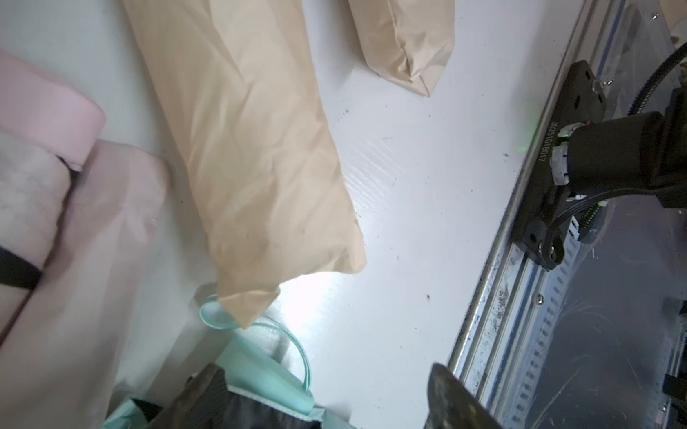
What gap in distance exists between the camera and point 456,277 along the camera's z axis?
9.22 inches

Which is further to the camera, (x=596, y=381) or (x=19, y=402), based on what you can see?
(x=596, y=381)

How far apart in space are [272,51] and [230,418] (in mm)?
144

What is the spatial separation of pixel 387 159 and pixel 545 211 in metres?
0.18

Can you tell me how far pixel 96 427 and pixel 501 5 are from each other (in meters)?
0.37

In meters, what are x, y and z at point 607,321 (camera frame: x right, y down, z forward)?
(0.338, 0.130, 0.370)

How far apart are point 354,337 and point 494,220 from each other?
0.538ft

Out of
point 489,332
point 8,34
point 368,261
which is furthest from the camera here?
point 489,332

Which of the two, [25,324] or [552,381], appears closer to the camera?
[25,324]

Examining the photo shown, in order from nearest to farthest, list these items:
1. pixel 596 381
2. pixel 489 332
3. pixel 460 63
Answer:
pixel 460 63, pixel 489 332, pixel 596 381

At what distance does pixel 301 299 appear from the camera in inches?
6.51

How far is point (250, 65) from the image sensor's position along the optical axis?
0.341ft

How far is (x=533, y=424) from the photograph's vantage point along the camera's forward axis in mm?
289

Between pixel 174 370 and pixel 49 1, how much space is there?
0.16 metres

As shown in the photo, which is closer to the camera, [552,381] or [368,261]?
[368,261]

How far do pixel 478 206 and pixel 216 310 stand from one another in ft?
0.71

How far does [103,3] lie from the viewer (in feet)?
0.37

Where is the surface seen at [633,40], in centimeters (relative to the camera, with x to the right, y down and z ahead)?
(36.1, -20.4, 37.5)

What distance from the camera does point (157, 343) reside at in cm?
12.7

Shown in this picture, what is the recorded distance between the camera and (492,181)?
252mm

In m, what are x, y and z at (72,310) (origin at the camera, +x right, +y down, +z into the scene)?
(-0.099, 0.033, 0.092)

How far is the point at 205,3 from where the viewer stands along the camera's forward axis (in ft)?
0.32

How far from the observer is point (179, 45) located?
99mm
